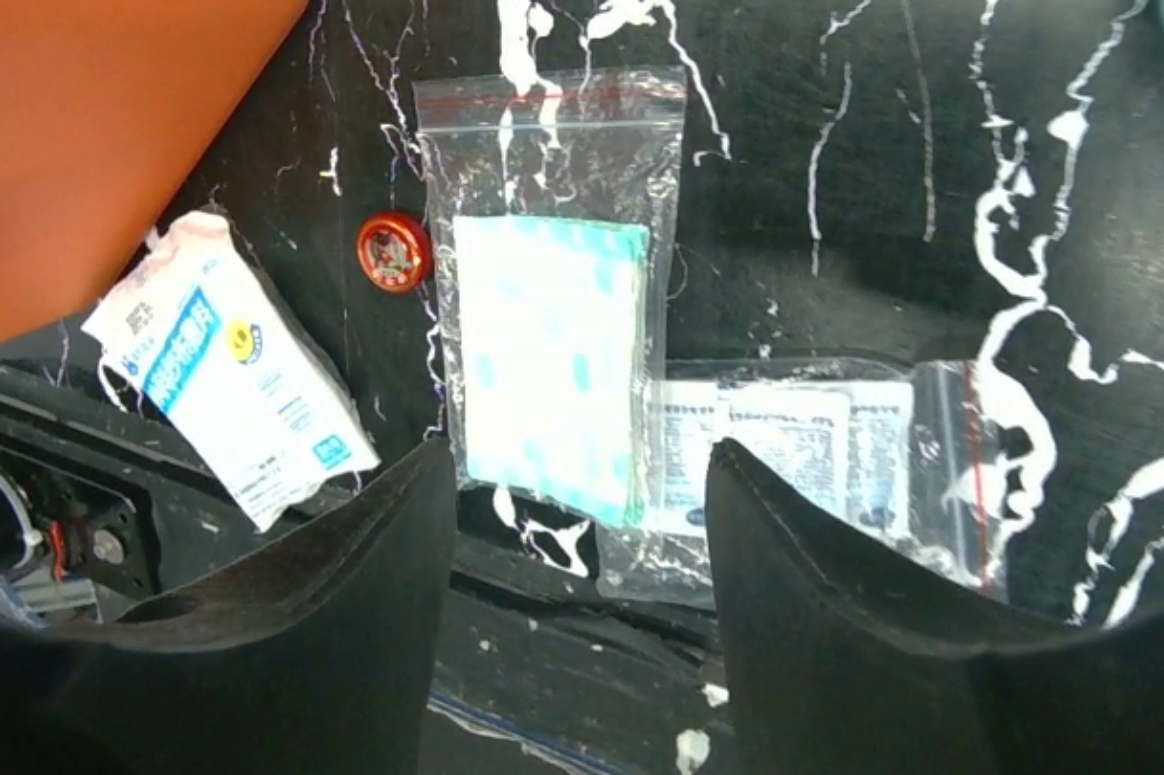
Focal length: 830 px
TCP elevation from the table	4.0 inches
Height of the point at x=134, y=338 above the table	0.8 inches
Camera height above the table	8.6 inches
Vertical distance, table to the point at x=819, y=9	0.0 inches
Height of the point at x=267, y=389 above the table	0.9 inches
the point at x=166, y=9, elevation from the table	2.3 inches
